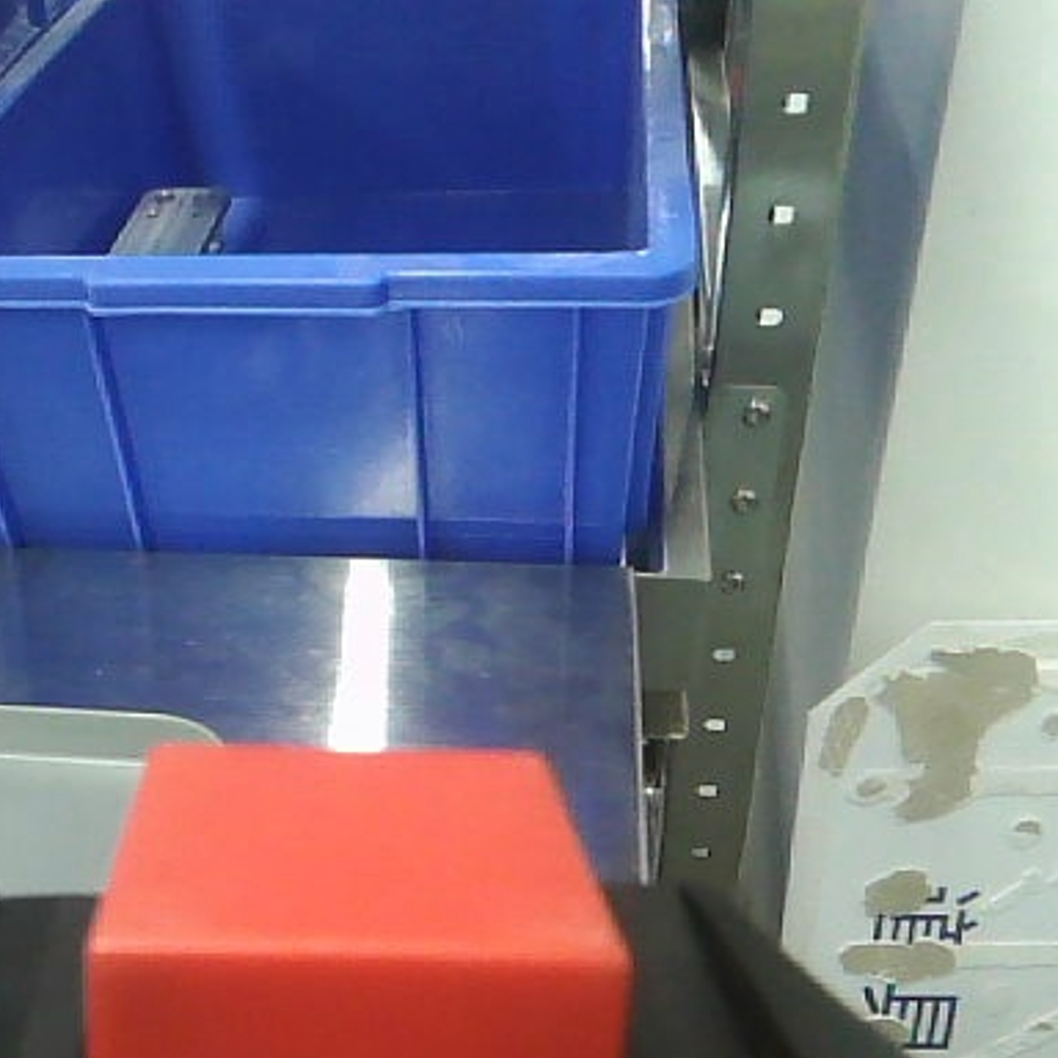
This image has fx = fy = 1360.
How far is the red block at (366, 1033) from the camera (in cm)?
8.1
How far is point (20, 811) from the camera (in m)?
0.469
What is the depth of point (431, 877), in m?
0.089
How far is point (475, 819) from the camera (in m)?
0.098
